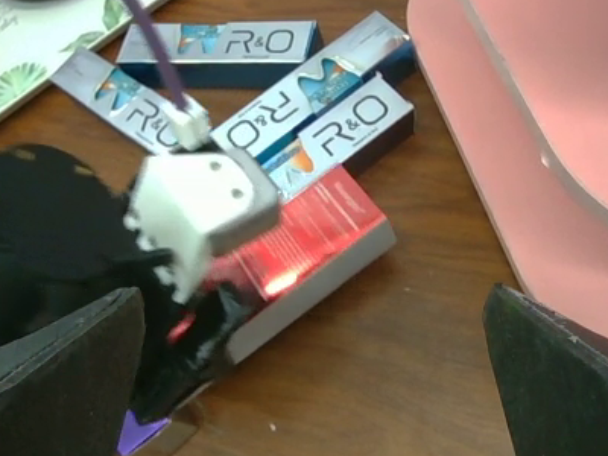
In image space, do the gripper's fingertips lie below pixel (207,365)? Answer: No
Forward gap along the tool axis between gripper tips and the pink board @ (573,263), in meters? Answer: 0.156 m
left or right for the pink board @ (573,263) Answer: Right
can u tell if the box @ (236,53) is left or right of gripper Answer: Left
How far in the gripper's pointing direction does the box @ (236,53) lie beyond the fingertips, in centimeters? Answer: 37.3 cm
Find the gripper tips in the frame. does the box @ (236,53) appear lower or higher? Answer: Higher
